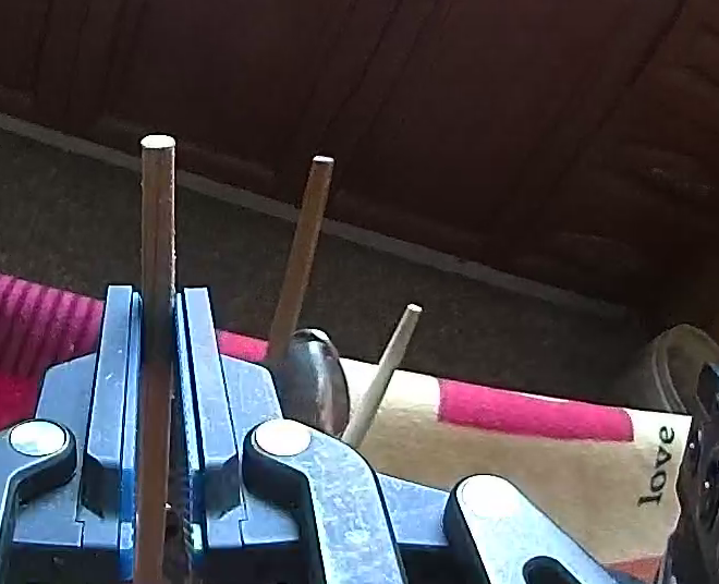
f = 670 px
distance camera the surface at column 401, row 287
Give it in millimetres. About 1224 millimetres.
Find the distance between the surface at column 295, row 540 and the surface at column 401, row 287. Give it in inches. ~45.2 inches
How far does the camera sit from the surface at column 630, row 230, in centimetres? Around 124.3 centimetres.
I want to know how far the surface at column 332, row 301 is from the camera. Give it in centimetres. That's 113.1 centimetres.
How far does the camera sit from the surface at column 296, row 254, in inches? I'd say 7.2 inches.
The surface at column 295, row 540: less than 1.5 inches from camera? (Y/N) N
